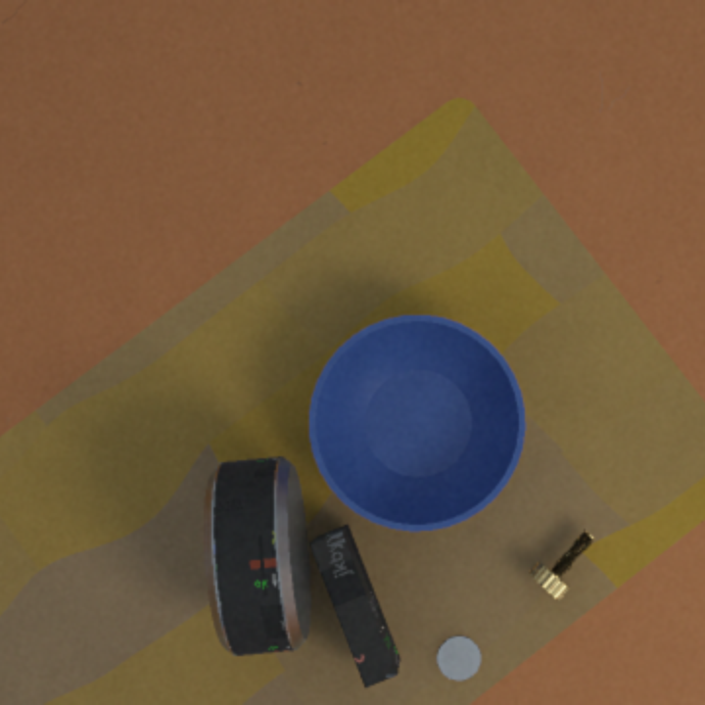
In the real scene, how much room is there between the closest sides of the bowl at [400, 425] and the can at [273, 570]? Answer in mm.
10 mm
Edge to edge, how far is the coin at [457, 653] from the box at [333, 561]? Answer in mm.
17 mm
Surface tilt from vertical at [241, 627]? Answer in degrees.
50°
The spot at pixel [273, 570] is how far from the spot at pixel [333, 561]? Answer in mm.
45 mm
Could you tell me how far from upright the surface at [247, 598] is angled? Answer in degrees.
70°
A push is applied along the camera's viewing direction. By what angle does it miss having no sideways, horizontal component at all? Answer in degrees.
5°
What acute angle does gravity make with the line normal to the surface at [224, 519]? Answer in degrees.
26°
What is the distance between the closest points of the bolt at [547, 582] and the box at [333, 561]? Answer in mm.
71 mm
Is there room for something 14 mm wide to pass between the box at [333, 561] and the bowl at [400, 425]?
no
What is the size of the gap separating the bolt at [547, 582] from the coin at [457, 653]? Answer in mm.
42 mm
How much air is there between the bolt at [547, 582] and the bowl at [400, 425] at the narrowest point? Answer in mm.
42 mm
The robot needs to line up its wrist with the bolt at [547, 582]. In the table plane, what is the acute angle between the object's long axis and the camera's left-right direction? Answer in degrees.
48°
